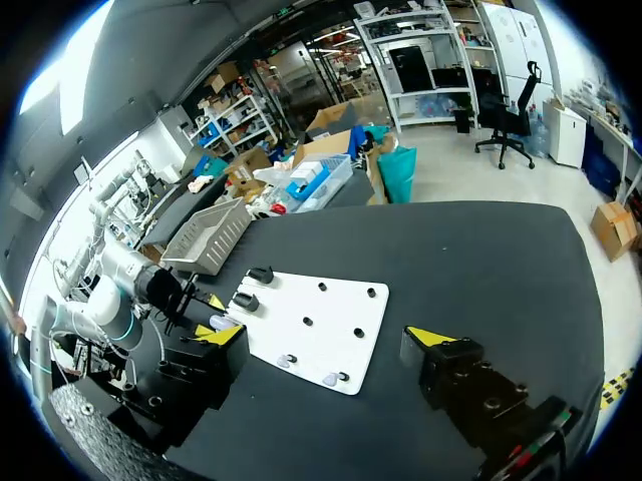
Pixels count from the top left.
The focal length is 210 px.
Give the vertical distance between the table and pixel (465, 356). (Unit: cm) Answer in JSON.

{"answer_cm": 17.8}

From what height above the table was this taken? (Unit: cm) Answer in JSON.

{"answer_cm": 26.7}

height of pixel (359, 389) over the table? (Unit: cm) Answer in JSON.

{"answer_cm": 0.0}

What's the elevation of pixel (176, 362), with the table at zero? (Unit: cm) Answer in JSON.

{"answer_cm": 22.4}

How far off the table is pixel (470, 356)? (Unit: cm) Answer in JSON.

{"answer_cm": 17.6}

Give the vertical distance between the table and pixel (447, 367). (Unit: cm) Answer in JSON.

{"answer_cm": 18.2}

